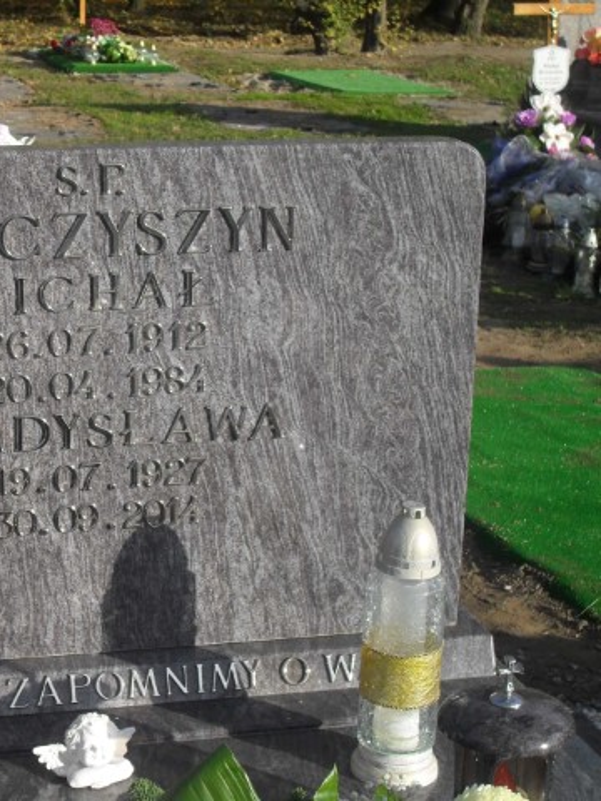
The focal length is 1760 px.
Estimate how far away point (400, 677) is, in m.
2.146
